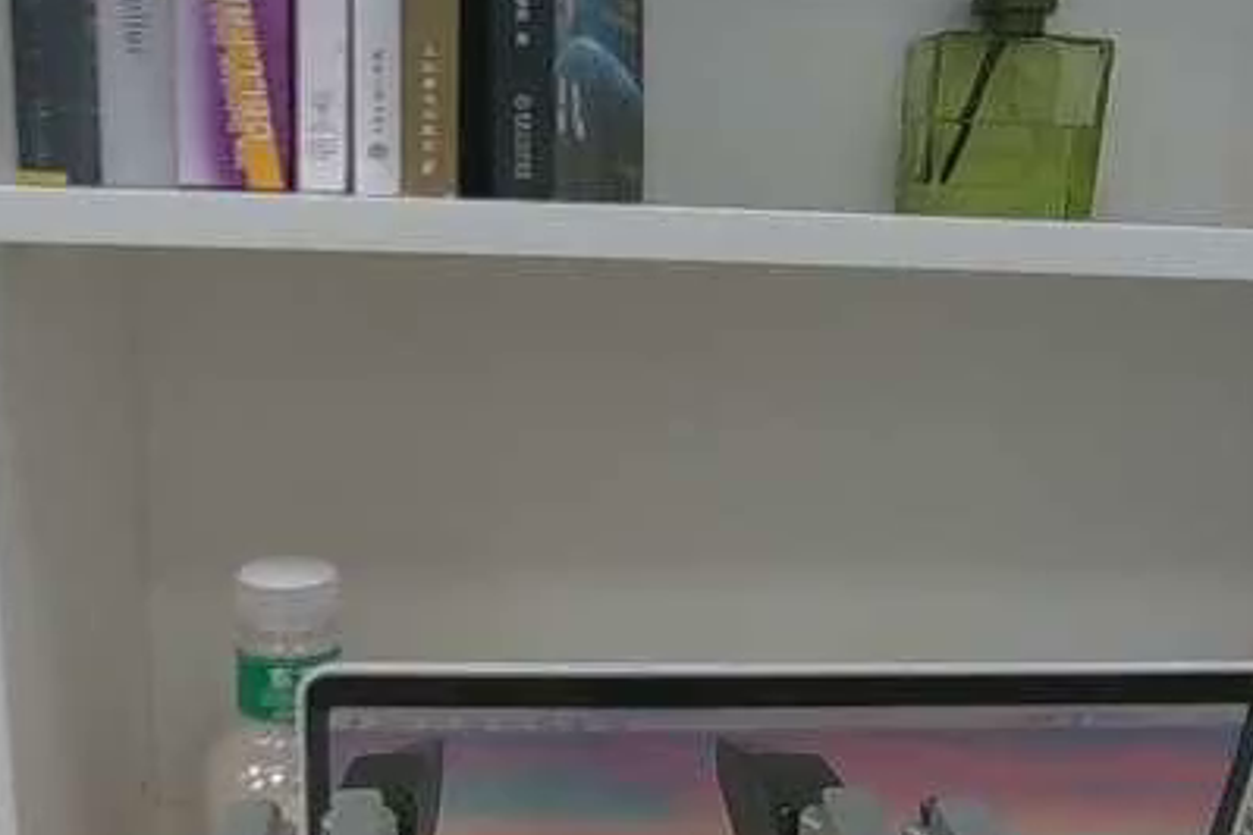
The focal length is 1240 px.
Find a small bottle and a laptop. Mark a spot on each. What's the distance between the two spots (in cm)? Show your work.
Small bottle: at (1003, 102), depth ≈ 59.8 cm
Laptop: at (576, 770), depth ≈ 35.5 cm
Offset in the image plane ≈ 34.7 cm
Depth offset = 59.8 − 35.5 = 24.3 cm
Total distance = √(offset in the image plane² + depth offset²) = √(34.7² + 24.3²) = 42.4 cm
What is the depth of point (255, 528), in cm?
65.2
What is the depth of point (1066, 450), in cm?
68.4
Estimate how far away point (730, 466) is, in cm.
66.8
